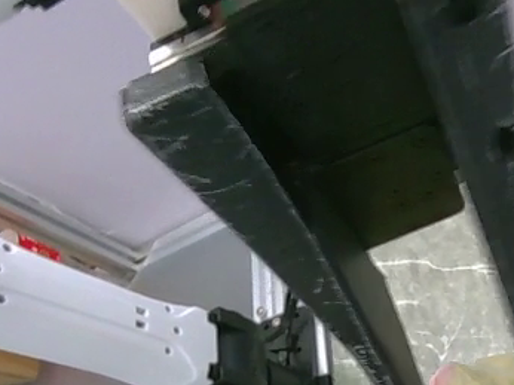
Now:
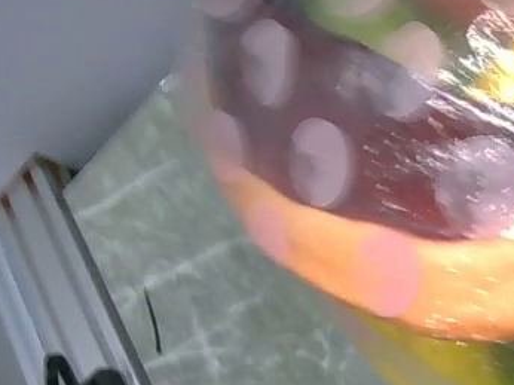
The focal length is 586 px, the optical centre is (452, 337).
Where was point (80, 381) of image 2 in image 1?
[287, 308]
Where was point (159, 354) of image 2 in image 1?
hidden
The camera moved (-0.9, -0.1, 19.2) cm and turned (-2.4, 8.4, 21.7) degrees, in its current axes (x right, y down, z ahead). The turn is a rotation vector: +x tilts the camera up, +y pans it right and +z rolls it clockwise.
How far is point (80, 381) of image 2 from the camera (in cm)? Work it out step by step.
Match in image 1: (287, 308)
Lens distortion: small
Corrected for the turn = (287, 308) rotated by (2.4, -8.4, -21.7) degrees = (188, 365)
Parallax in x = 188 − 80 = 108 px
Pixels from centre = 188 − 452 = -264 px
Depth = (focal length × move right − pixels from centre × move ahead) / parallax = (586 × (-0.9) − (-264) × 19.2) / 108 = (-527.4 − (-5068.8)) / 108 = 4541.4 / 108 = 42.0 cm
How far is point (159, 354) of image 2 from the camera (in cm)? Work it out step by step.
Match in image 1: hidden, so can't triangulate
Depth by eye ≈ 39.5 cm
